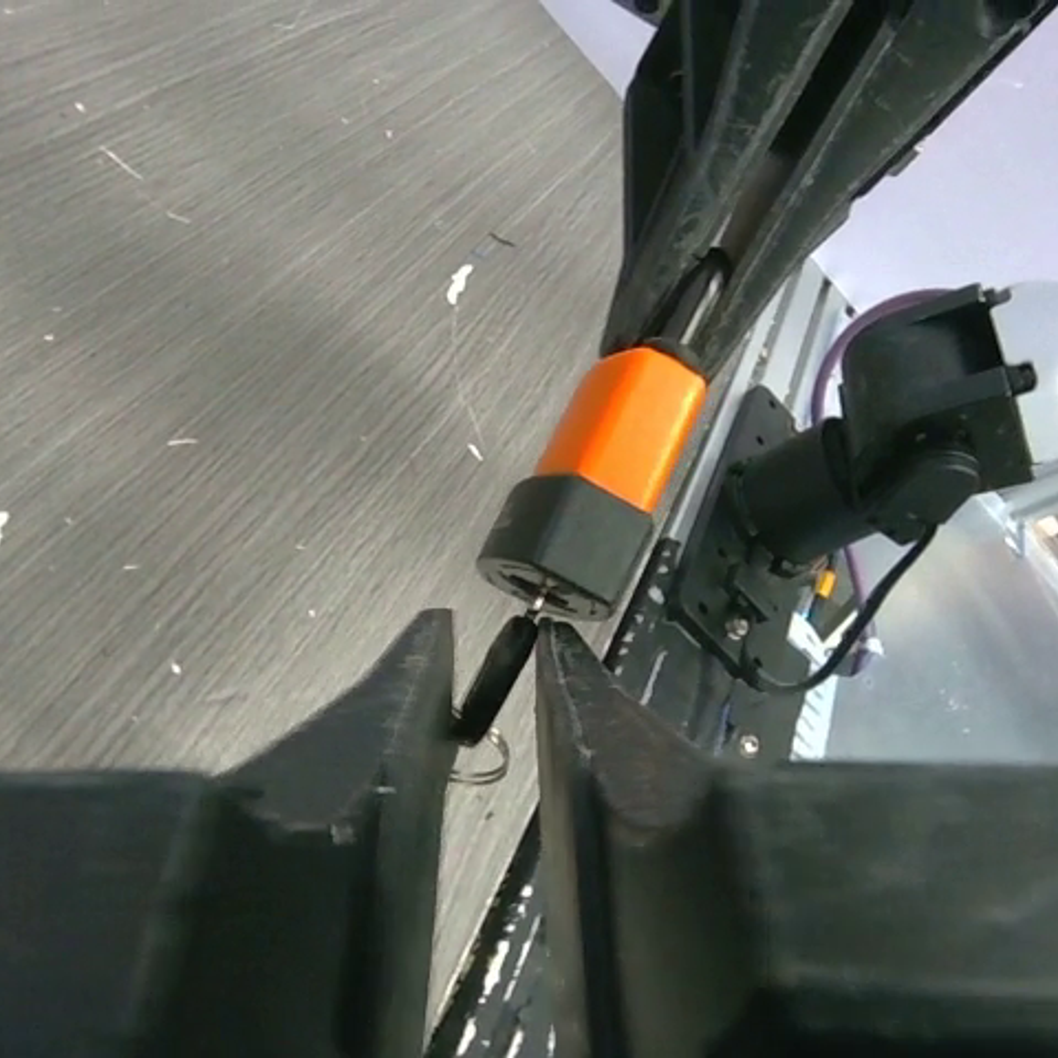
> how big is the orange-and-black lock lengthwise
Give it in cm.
4.5cm
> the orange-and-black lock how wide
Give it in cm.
2.0cm
